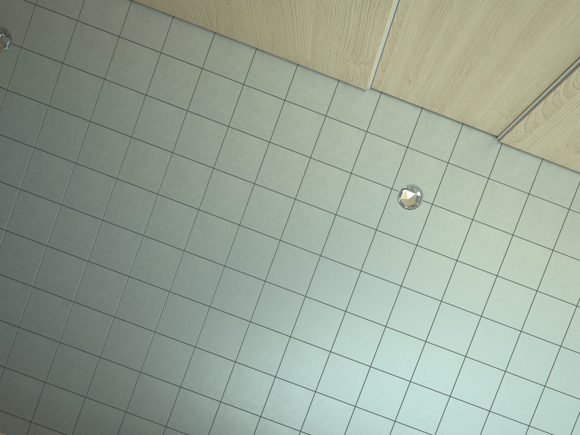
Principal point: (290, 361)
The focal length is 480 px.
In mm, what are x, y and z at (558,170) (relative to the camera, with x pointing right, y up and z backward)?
(1994, 1419, -3570)

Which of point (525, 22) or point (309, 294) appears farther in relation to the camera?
point (309, 294)

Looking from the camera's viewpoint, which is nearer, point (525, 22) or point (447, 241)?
point (525, 22)

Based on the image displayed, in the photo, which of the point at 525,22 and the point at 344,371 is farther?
the point at 344,371

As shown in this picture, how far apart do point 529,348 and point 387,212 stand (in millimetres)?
1482

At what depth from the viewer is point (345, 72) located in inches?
134

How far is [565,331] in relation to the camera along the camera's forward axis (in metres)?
3.63

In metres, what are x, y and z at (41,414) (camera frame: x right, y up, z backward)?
(-1.88, -0.40, -3.64)

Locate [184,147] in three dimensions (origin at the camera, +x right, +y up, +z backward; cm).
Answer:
(-78, 158, -355)

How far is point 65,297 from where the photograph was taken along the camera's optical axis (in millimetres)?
3603

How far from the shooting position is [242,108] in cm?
354

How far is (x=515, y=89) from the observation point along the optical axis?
2.98 metres

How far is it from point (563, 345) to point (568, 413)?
0.51 meters

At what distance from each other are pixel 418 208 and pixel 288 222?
3.20 feet

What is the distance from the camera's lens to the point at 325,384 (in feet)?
11.9

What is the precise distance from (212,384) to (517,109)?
2809 millimetres

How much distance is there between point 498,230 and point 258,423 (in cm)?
231

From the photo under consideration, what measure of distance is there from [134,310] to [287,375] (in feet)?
4.09

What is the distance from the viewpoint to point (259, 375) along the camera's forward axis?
11.9ft

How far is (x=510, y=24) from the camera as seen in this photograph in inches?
98.5

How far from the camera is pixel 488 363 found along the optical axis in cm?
364
